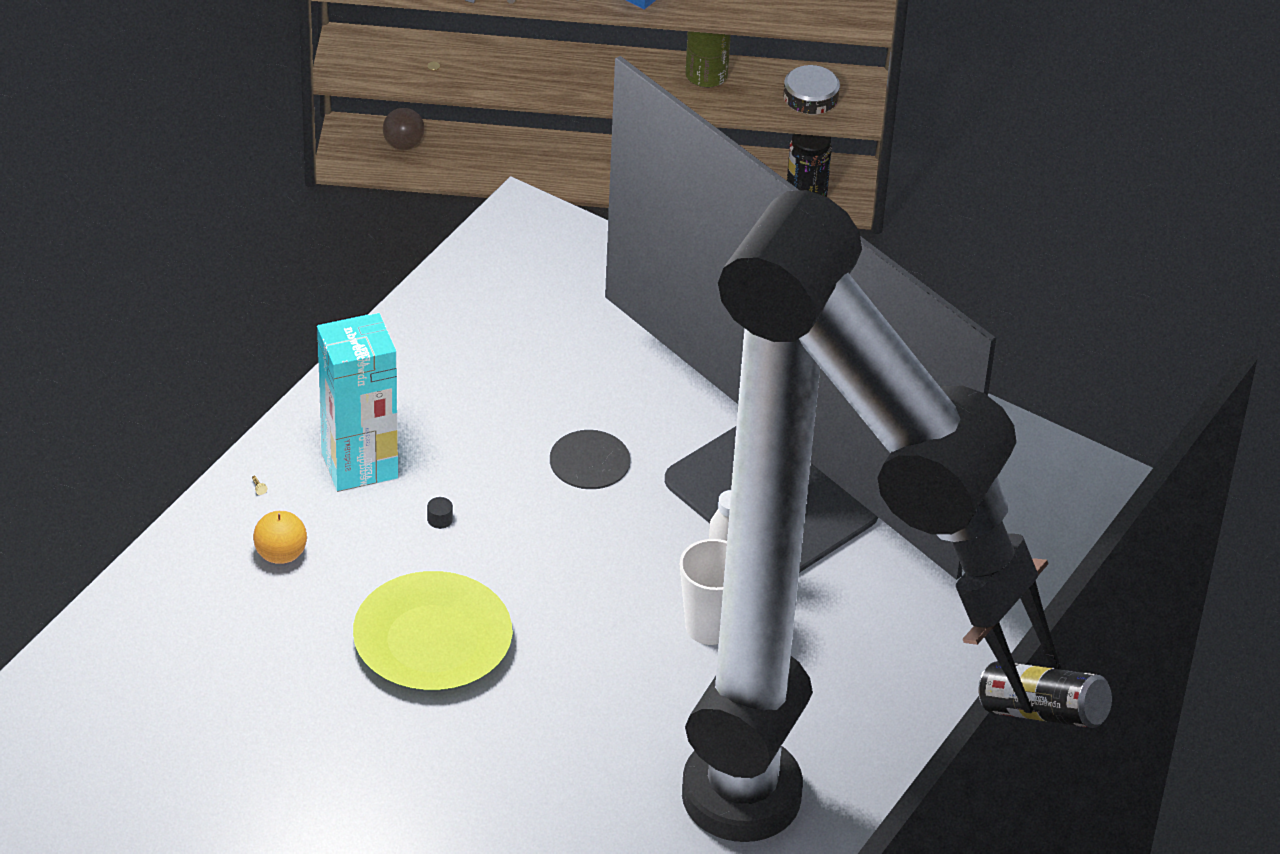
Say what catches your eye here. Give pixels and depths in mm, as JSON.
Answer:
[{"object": "cap", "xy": [439, 512], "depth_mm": 4286}, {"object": "box", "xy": [358, 401], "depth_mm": 4242}]

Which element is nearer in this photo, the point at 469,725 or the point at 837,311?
the point at 837,311

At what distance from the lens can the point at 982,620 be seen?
3606mm

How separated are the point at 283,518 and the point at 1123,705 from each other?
1.016 meters

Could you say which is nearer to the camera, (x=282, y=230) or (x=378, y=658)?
(x=378, y=658)

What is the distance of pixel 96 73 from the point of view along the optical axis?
5965 millimetres

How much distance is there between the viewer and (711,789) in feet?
13.099

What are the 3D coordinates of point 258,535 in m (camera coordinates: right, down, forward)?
(-0.436, 0.124, 4.221)

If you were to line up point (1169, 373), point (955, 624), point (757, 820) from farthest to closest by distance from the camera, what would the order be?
1. point (1169, 373)
2. point (955, 624)
3. point (757, 820)

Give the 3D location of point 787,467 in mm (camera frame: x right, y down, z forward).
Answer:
(144, 40, 3616)

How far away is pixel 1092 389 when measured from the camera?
5.533 meters

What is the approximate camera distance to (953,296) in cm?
566.6

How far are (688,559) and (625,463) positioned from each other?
259 mm

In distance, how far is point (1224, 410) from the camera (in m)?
4.195

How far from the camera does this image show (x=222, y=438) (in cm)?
539.0

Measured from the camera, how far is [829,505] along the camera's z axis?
4.336 m

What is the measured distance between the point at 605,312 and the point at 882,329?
3.669 feet

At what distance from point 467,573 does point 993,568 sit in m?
0.854
